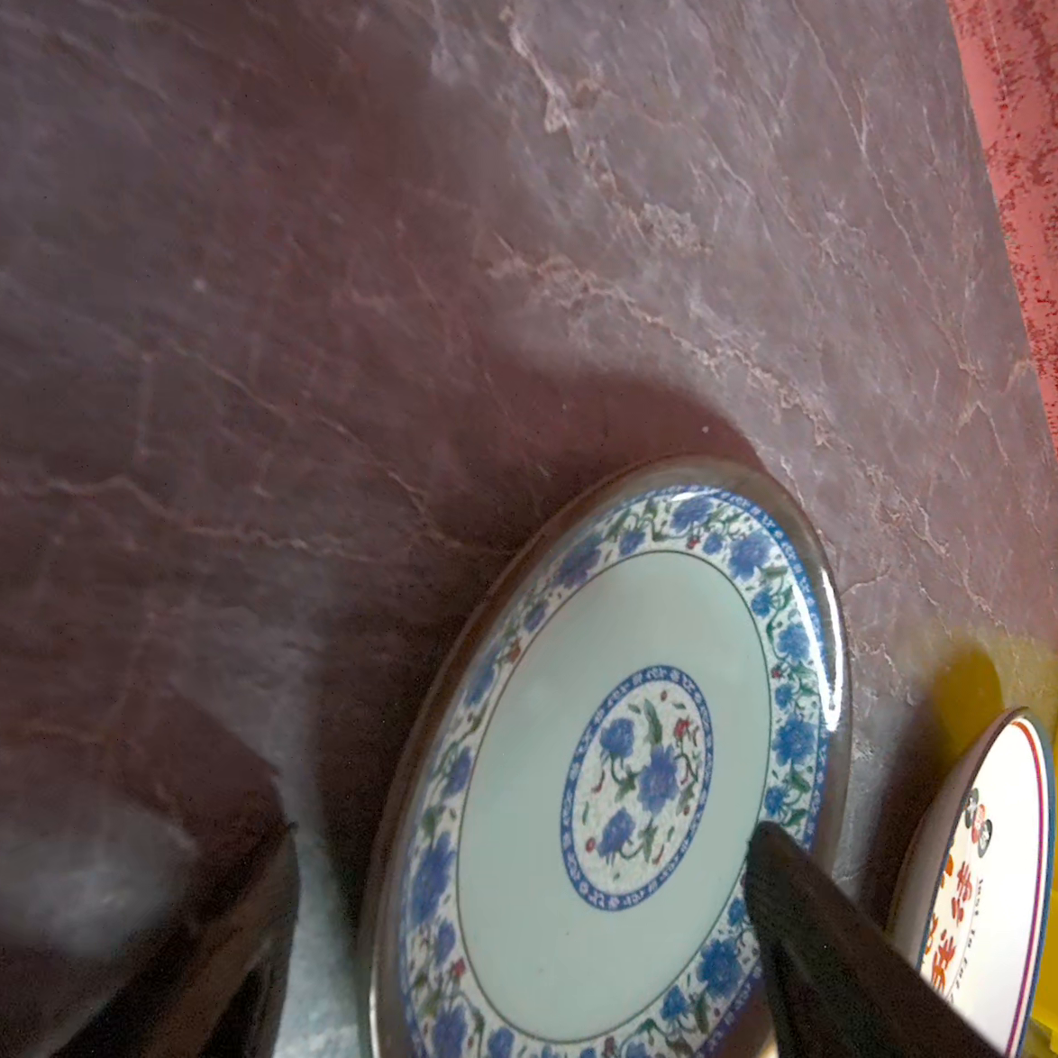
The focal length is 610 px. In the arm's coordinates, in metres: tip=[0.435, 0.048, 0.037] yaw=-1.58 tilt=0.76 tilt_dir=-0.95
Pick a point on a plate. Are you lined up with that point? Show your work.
Plate: at (633, 717)
Where the gripper would land if lowered vertically: (451, 812)
Error right in the image ~ 0.051 m
Error up in the image ~ 0.003 m
Image right, in the arm's axes = (cos(yaw), sin(yaw)) = (cos(-1.58), sin(-1.58)) = (-0.009, -1.000)
Image up, in the arm's axes = (-sin(yaw), cos(yaw)) = (1.000, -0.009)
Move = error right * image right + error up * image up = 0.051 * (-0.009, -1.000) + 0.003 * (1.000, -0.009) = (0.003, -0.051) m
New position = tip + move = (0.435, 0.048) + (0.003, -0.051) = (0.438, -0.003) m
Distance to move = sqrt(0.003**2 + (-0.051)**2) = 0.051 m
Lined up (within 0.02 m)? 0.051 >= 0.02, so no
